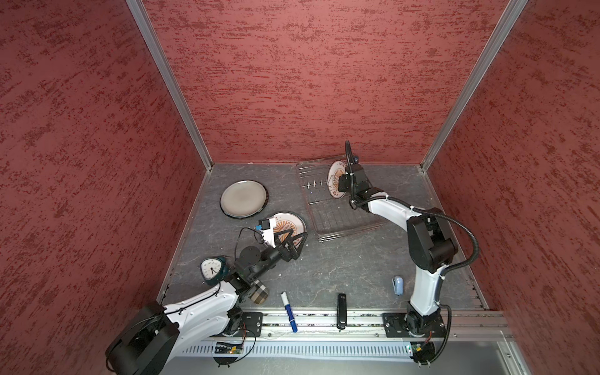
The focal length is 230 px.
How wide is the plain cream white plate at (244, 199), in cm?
22.1
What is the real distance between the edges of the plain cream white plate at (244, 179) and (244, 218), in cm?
20.5
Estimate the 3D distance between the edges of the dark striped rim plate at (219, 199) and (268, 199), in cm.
22.3
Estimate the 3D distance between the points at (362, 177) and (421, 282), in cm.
34.9
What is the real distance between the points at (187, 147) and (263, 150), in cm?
36.1
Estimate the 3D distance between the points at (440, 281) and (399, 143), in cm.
78.5
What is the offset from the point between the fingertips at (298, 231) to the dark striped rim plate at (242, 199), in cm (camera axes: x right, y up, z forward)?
-27.6, 9.3, 28.3
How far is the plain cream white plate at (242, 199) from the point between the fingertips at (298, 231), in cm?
40.6
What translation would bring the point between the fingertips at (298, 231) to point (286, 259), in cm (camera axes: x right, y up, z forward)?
-3.4, -6.8, -8.1
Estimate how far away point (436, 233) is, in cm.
57.2
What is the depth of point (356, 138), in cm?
114.8
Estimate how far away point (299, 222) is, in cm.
97.6
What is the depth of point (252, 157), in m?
1.251
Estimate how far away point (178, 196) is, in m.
0.993
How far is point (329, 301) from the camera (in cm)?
80.5
